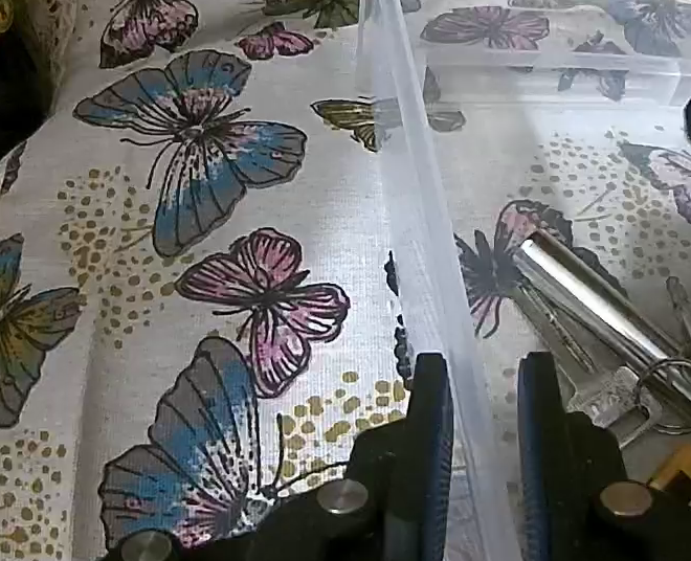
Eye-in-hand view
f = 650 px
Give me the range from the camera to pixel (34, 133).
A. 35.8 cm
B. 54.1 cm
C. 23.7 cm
C. 23.7 cm
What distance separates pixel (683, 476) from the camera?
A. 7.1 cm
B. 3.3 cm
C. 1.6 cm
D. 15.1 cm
D. 15.1 cm
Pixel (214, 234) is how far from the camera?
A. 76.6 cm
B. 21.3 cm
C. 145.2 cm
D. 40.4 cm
B. 21.3 cm
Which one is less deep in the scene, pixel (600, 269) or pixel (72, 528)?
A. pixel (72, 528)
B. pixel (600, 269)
A. pixel (72, 528)
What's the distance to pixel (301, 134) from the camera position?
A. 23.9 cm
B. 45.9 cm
A. 23.9 cm
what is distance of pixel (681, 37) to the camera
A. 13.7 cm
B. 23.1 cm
B. 23.1 cm
